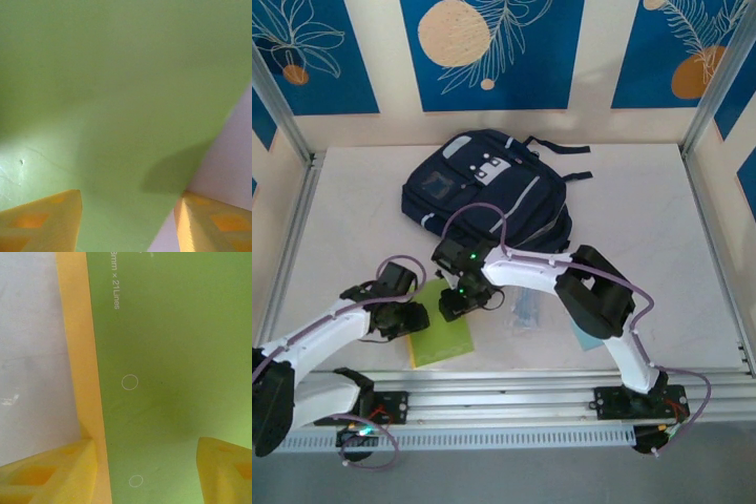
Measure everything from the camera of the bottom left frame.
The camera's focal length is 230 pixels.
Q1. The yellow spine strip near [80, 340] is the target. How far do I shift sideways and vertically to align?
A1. 2.2 cm left / 4.5 cm up

